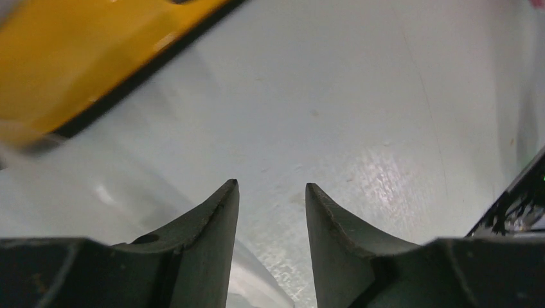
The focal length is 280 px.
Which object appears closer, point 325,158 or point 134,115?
point 134,115

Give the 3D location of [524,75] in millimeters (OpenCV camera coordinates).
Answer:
(334, -106, 365)

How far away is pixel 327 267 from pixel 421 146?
25.8cm

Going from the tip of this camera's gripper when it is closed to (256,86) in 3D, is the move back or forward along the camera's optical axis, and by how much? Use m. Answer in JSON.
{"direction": "forward", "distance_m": 0.037}

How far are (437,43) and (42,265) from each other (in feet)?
1.053

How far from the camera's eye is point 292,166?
8.59 inches

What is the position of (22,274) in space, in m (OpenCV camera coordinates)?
(-0.029, 0.014, 0.032)

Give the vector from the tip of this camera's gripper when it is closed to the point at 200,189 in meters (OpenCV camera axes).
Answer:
(-0.047, 0.006, 0.037)

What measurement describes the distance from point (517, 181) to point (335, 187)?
39.7cm

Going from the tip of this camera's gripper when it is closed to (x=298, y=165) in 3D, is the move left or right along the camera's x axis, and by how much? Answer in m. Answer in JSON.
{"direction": "right", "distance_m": 0.022}

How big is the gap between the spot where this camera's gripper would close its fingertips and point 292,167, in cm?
7.2

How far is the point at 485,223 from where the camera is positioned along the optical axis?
42.6 cm

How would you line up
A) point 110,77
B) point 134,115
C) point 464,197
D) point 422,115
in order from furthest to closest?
1. point 464,197
2. point 422,115
3. point 134,115
4. point 110,77

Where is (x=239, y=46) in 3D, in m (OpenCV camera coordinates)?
(-0.022, -0.068, 0.174)

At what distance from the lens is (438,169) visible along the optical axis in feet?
1.063

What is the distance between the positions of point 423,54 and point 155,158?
9.91 inches

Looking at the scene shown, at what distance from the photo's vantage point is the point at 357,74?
22.5 cm

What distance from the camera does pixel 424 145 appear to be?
297 millimetres

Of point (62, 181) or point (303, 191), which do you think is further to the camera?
point (303, 191)

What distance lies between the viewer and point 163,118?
0.536 ft

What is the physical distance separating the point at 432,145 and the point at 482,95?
9.9 cm

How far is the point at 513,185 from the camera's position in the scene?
0.444 metres

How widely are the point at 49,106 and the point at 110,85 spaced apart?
0.093 feet

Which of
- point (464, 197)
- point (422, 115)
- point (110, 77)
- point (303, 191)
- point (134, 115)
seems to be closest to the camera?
point (110, 77)

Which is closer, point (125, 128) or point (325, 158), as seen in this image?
point (125, 128)

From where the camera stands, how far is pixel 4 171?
0.134 m

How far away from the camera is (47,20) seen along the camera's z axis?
0.095 meters
